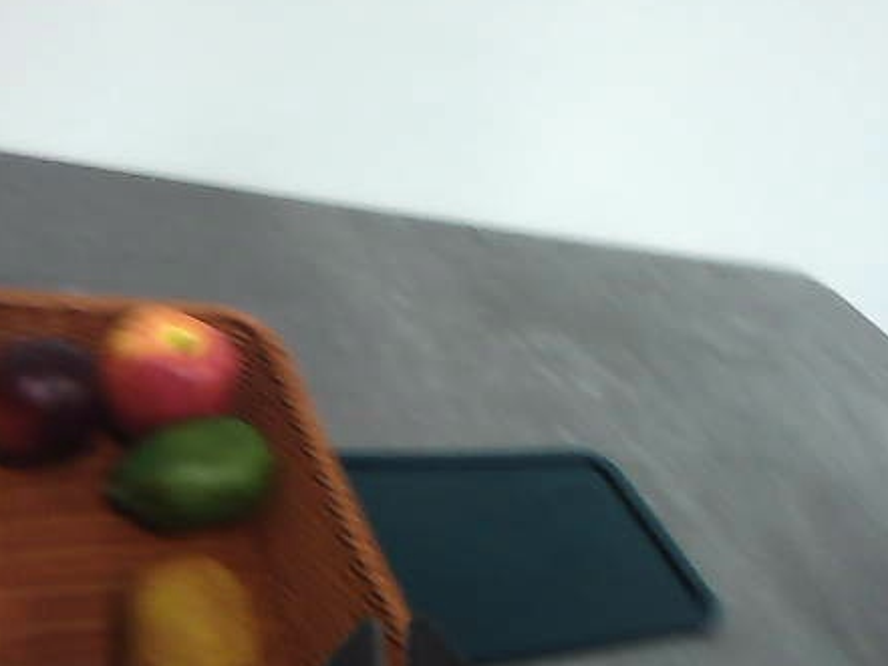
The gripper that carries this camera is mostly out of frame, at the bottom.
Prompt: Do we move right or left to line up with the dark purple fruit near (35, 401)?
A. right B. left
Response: B

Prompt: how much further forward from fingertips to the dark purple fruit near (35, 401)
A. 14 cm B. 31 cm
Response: B

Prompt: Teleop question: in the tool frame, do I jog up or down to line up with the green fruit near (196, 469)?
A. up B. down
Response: B

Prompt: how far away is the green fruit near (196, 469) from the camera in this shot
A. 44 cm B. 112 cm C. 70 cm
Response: A

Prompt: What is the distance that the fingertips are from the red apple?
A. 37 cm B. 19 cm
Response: A

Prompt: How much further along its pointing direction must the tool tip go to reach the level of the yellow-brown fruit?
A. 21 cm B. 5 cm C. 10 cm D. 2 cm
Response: A

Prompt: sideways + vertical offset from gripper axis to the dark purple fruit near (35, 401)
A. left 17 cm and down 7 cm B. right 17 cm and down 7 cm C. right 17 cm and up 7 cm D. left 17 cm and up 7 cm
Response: A

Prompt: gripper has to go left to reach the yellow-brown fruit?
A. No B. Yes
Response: B

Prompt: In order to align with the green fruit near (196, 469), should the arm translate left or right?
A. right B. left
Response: B

